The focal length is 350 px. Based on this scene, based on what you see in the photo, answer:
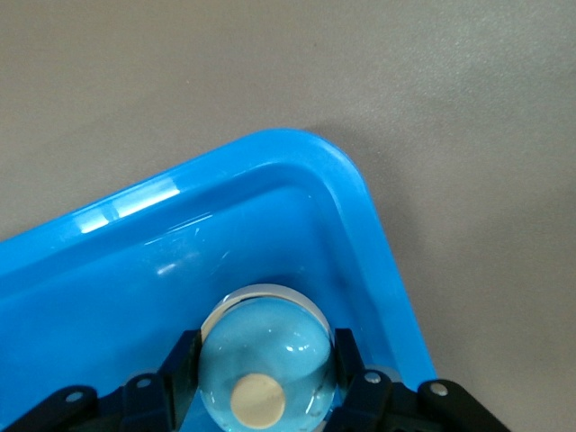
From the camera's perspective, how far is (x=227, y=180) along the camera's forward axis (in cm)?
14.3

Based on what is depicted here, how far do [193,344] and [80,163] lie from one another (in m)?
0.12

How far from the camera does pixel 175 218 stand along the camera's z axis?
0.17 metres

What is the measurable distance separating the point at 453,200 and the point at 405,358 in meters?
0.07

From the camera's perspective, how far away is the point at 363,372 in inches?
4.61

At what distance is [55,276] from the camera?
0.19 metres

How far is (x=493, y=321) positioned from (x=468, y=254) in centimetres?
3.6

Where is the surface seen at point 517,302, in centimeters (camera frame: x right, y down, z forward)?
(10.9, 4.1, 16.4)

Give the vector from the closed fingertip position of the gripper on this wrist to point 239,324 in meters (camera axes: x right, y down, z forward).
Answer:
(-0.009, -0.018, -0.030)

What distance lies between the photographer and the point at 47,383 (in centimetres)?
20.1

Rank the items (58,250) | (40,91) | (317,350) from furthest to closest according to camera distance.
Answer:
(40,91) → (58,250) → (317,350)

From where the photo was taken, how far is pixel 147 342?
189 millimetres

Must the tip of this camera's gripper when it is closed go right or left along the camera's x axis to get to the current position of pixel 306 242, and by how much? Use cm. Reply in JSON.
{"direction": "right", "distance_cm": 1.9}

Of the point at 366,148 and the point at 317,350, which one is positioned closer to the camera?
the point at 317,350

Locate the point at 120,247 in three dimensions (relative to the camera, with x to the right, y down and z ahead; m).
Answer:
(-0.088, 0.015, 0.178)

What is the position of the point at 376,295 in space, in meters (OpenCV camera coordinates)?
(0.035, 0.032, 0.141)

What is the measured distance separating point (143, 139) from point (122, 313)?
3.72 inches

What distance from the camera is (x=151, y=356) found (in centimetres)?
19.0

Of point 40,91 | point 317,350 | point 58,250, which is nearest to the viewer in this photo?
point 317,350

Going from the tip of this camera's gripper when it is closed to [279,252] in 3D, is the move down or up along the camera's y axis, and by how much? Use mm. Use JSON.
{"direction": "up", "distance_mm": 43}

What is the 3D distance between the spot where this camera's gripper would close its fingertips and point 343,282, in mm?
46

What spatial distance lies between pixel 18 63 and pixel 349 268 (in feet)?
0.65

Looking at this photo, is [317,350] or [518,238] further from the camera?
[518,238]

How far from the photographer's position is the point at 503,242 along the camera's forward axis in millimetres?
162

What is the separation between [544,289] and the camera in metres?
0.16

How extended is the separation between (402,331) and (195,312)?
0.341 feet
